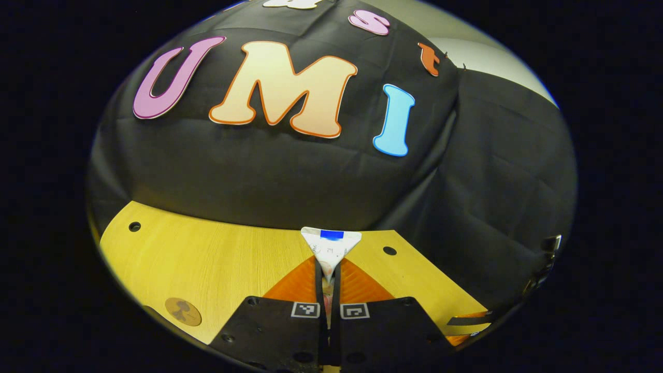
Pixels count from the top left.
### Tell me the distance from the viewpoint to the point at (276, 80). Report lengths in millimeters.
304 millimeters

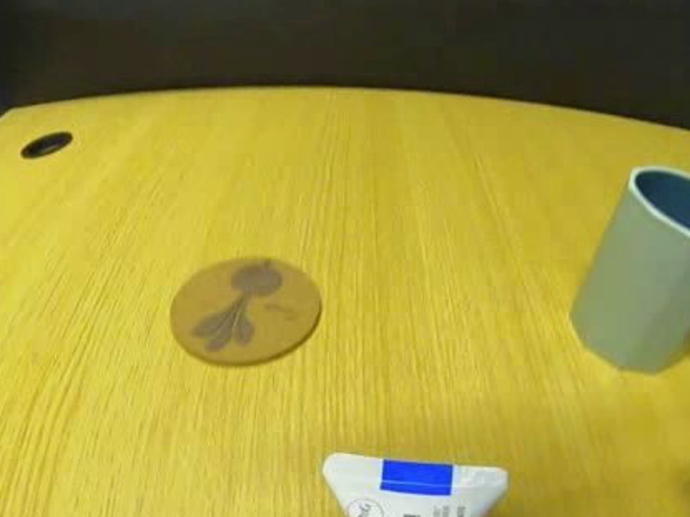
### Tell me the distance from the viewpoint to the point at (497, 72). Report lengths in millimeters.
562 millimeters

